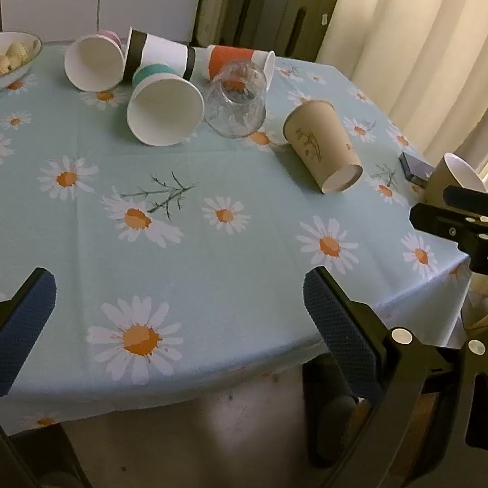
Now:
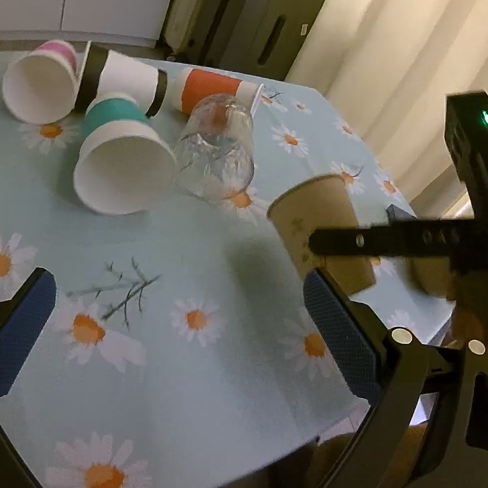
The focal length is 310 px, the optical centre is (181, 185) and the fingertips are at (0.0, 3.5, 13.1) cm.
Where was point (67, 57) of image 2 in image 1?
[114, 39]
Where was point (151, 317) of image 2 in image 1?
[187, 211]
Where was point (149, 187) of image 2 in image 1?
[185, 123]
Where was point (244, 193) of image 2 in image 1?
[263, 134]
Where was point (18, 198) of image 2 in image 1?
[82, 137]
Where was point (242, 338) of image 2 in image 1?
[263, 231]
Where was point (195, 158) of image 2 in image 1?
[221, 109]
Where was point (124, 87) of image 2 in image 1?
[161, 60]
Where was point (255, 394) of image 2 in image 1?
[276, 277]
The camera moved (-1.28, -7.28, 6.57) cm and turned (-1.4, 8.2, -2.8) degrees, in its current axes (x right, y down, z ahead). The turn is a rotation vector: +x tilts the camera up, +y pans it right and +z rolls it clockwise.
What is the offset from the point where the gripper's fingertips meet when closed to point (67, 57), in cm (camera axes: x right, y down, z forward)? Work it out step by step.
Same point in image 1: (114, 39)
Lens distortion: too large to triangulate
Estimated depth ≈ 26.3 cm
Right of the camera ≈ -10.8 cm
Down from the camera ≈ -12.1 cm
Offset = (right, down, depth) − fingertips = (-10.8, -12.1, 26.3) − (0.0, 3.5, 13.1) = (-10.8, -15.6, 13.2) cm
Between the fingers? no
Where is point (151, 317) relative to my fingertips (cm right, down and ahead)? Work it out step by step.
Same point in image 1: (187, 211)
Lens distortion: too large to triangulate
Estimated depth ≈ 19.3 cm
Right of the camera ≈ -2.0 cm
Down from the camera ≈ 8.8 cm
Offset = (right, down, depth) − fingertips = (-2.0, 8.8, 19.3) − (0.0, 3.5, 13.1) = (-2.0, 5.3, 6.2) cm
Between the fingers? no
